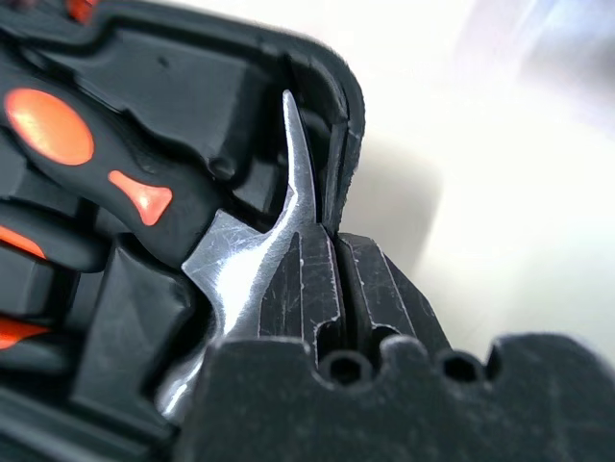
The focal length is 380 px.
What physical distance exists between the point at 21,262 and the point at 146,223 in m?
0.055

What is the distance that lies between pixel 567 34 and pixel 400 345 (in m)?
0.211

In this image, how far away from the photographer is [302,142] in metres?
0.122

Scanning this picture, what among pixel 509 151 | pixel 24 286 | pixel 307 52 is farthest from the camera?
pixel 509 151

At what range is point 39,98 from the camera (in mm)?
129

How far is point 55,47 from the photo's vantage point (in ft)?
0.450

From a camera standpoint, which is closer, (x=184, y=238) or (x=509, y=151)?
(x=184, y=238)

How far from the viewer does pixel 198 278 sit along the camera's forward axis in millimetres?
123

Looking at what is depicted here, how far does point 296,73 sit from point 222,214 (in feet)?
0.166

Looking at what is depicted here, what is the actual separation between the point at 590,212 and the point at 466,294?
0.063 m

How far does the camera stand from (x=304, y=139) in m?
0.123

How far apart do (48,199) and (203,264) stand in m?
0.075

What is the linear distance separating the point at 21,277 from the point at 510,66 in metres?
0.243

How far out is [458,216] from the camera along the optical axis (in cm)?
16.0

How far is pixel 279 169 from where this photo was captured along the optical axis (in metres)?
0.140

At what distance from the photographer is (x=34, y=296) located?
0.460 ft

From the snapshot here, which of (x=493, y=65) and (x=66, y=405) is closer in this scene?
(x=66, y=405)

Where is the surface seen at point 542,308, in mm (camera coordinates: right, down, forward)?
(91, 31, 146)

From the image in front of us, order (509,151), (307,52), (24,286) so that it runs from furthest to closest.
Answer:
(509,151), (24,286), (307,52)

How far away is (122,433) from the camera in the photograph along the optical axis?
0.411 feet

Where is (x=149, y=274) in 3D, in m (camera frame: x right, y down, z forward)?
(-0.052, 0.015, 0.127)

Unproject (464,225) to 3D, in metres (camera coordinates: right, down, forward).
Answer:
(0.066, -0.001, 0.158)

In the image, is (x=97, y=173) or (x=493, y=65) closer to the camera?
(x=97, y=173)
